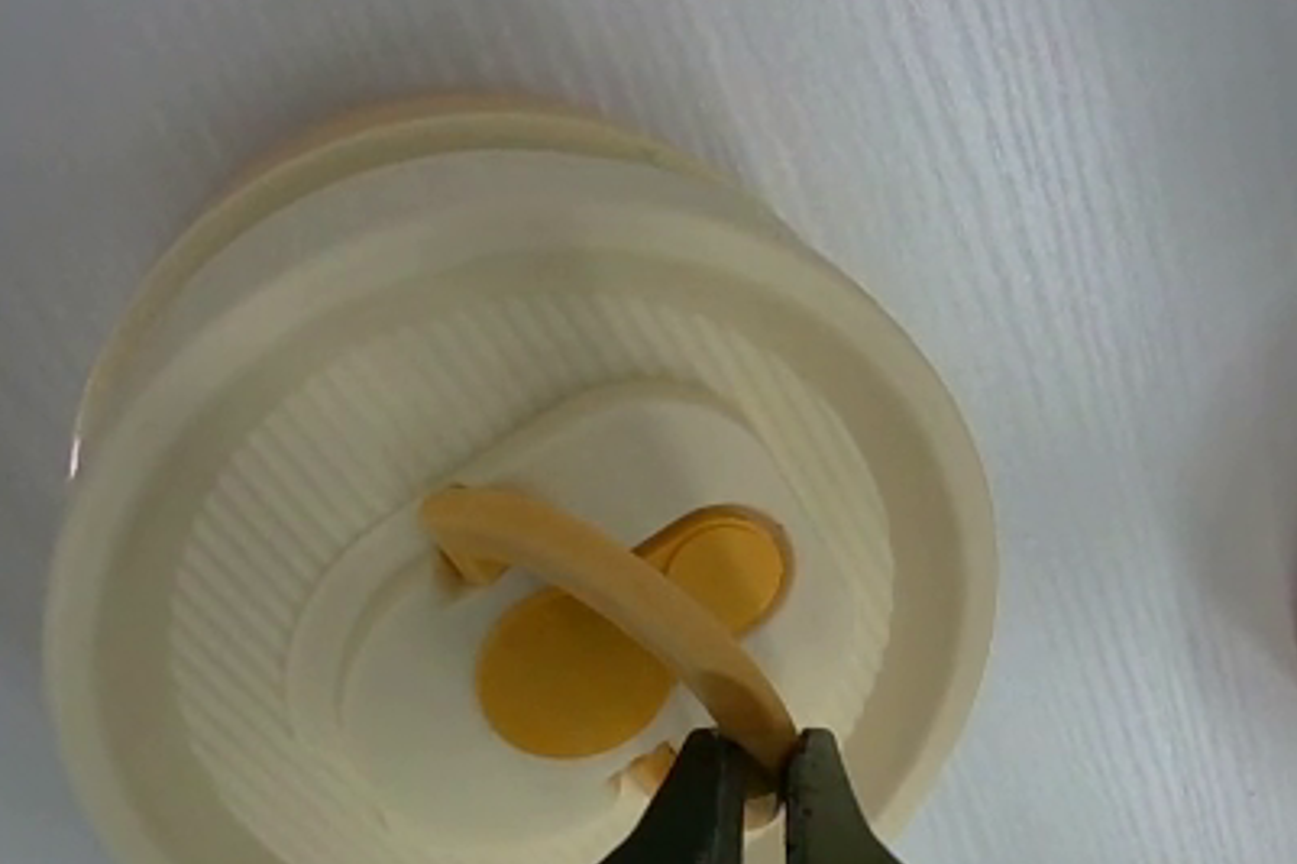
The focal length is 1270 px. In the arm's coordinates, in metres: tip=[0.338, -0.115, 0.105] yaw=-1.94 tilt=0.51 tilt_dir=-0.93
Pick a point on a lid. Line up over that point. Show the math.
Lid: pixel (428, 305)
Going straight down, the gripper lands at: (720, 688)
Offset right in the image: about -0.032 m
Offset up in the image: about 0.051 m
Image right, in the arm's axes = (cos(yaw), sin(yaw)) = (cos(-1.94), sin(-1.94)) = (-0.361, -0.933)
Image up, in the arm's axes = (-sin(yaw), cos(yaw)) = (0.933, -0.361)
Move = offset right * image right + offset up * image up = -0.032 * (-0.361, -0.933) + 0.051 * (0.933, -0.361) = (0.059, 0.011) m
Goal = tip + move = (0.338, -0.115) + (0.059, 0.011) = (0.397, -0.104) m
Distance to move = sqrt(0.059^2 + 0.011^2) = 0.060 m
Already lined up (within 0.02 m)? 0.060 >= 0.02, so no
